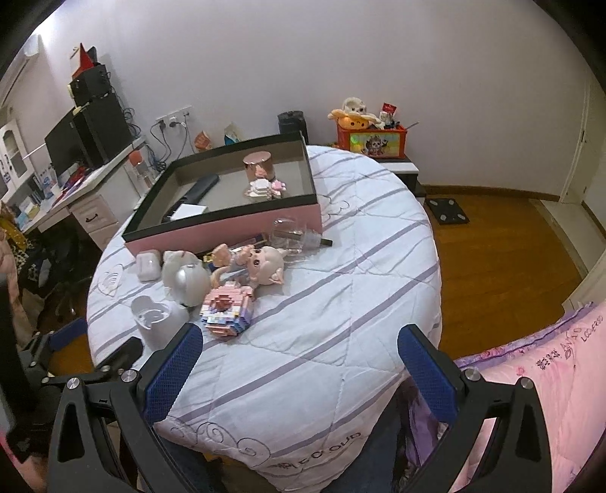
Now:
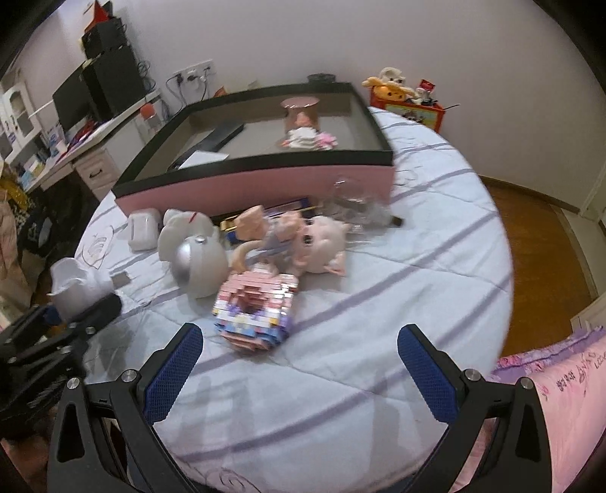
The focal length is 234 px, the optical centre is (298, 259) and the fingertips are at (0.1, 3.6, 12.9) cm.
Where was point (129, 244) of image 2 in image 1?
[138, 276]
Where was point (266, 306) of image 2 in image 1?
[232, 305]
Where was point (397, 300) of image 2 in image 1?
[323, 297]
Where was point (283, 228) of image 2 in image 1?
[239, 256]
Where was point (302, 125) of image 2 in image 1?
[259, 176]
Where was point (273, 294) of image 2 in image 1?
[236, 298]
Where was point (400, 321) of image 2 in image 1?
[325, 311]
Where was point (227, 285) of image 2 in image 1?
[208, 295]
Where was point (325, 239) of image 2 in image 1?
[267, 261]
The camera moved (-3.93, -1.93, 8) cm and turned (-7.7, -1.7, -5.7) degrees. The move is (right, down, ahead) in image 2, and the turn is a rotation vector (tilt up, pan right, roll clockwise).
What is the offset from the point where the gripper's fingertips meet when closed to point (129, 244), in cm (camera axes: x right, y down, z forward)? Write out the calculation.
Same point in image 1: (138, 276)
Lens distortion: too large to triangulate
Depth by eye ~ 19.5 cm
Right of the camera ~ -17.5 cm
Down from the camera ~ -1.6 cm
Offset = (right, down, depth) - fingertips = (-17.5, -1.6, 19.5) - (0.1, 3.6, 12.9) = (-17.6, -5.2, 6.6) cm
Between the fingers? no
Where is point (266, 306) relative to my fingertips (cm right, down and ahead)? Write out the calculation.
Same point in image 1: (232, 305)
Lens distortion: small
Without the rotation = (232, 305) rotated by (7.7, 1.7, 5.7) degrees = (238, 267)
Shift in y = 267 - 306 = -39 px
Pixels from centre = 267 - 259 = 8 px
Depth = (focal length * move down - pixels from centre * move ahead) / shift = (234 * (-1.93) - 8 * 8) / (-39) = (-451.62 - 64) / (-39) = -515.62 / (-39) = 13.2 cm
Right of the camera = (x - centre x) * depth / focal length = (266 - 298) * 13.2 / 234 = -1.8 cm
Down from the camera = (y - centre y) * depth / focal length = (306 - 259) * 13.2 / 234 = 2.7 cm
Offset = (right, down, depth) - fingertips = (-1.8, 2.7, 13.2) - (0.1, 3.6, 12.9) = (-1.9, -0.9, 0.3) cm
Between the fingers? maybe
